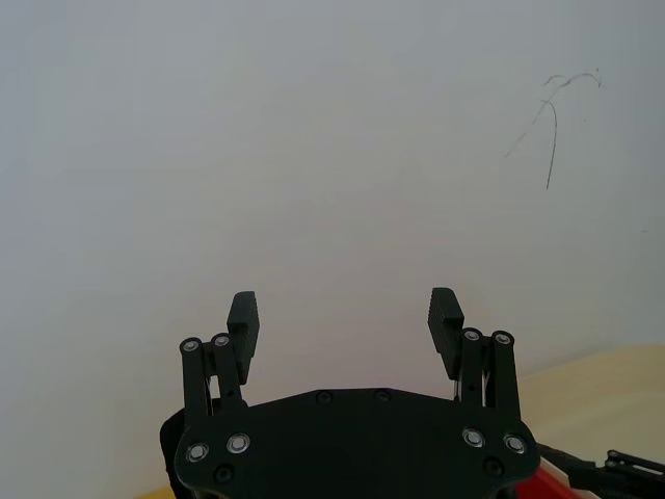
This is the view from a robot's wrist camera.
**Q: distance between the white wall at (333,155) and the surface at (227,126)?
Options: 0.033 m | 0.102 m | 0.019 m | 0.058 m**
0.102 m

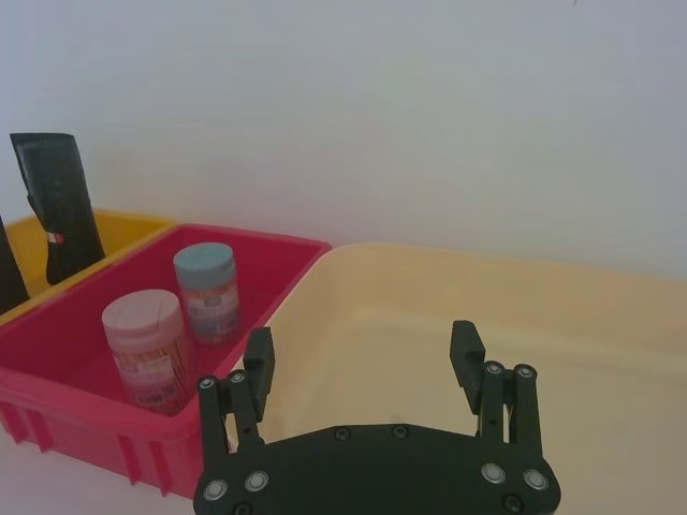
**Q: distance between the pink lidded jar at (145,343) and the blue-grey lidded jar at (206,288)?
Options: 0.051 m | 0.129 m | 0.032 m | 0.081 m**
0.081 m

